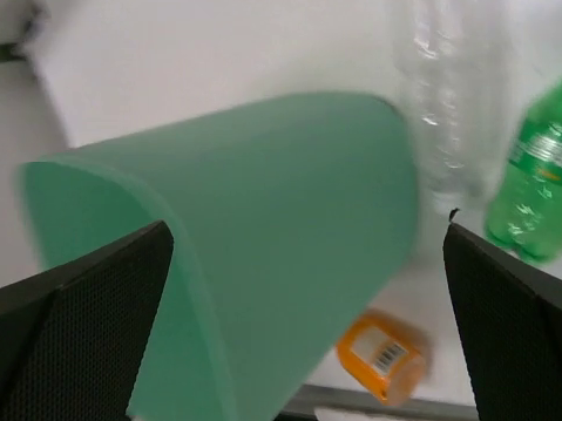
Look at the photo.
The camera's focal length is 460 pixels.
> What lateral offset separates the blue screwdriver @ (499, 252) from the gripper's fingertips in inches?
Not in frame.
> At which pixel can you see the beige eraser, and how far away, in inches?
Not found.
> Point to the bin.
(268, 242)
